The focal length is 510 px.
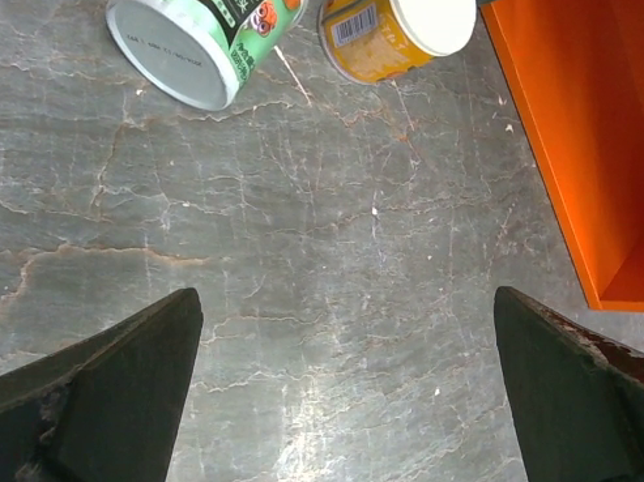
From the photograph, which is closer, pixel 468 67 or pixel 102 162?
pixel 102 162

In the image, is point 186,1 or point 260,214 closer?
point 186,1

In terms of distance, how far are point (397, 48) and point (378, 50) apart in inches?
0.52

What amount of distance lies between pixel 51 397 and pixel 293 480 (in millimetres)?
240

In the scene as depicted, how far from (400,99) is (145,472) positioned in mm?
301

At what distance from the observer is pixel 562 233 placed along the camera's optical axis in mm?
476

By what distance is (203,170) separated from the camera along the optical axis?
270mm

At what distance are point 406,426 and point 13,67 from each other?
301 millimetres

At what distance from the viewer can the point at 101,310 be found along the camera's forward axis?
0.782 feet

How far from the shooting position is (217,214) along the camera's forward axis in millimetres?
274

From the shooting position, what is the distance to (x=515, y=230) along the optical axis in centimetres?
43.0

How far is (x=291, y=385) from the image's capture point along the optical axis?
0.966 feet

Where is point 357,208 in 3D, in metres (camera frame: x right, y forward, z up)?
(0.023, 0.329, 0.021)

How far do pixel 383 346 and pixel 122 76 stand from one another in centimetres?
22.0

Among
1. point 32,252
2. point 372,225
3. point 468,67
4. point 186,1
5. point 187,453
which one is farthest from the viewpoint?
point 468,67

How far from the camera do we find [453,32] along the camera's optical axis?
284mm

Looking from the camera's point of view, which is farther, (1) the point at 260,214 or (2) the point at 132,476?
(1) the point at 260,214

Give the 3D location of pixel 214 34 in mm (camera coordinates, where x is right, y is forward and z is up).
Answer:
(-43, 208, 84)

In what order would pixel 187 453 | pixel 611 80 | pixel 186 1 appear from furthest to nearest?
pixel 611 80
pixel 187 453
pixel 186 1

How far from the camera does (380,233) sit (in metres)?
0.34

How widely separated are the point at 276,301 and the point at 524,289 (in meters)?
0.25

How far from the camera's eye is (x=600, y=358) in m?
0.09

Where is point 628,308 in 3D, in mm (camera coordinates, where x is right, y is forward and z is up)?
(293, 468, -65)
